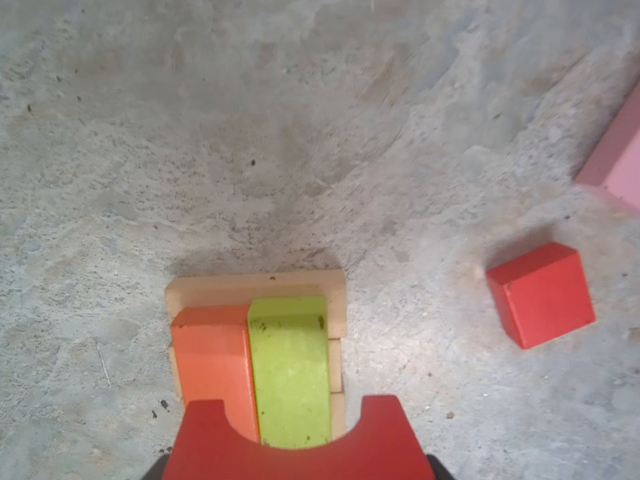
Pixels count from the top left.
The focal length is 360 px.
What distance separates pixel (604, 400) from the camera? Report lengths in centimeters.
Answer: 17.6cm
Is the camera closer to pixel (512, 478) than to pixel (196, 208)? Reply YES or NO.
Answer: NO
Guess how far pixel (313, 288) is from the lens. Report lengths in centimeters.
Answer: 14.3cm
What's the z-distance of pixel (114, 117) from the camera? Report lengths in centimeters.
Answer: 13.9cm
Estimate the camera's range to pixel (458, 91). Report lengths in centimeters.
Answer: 14.3cm
Tell me how far into the scene pixel (313, 326) sits, measured from the camera. Report lengths in centimeters.
Answer: 13.0cm
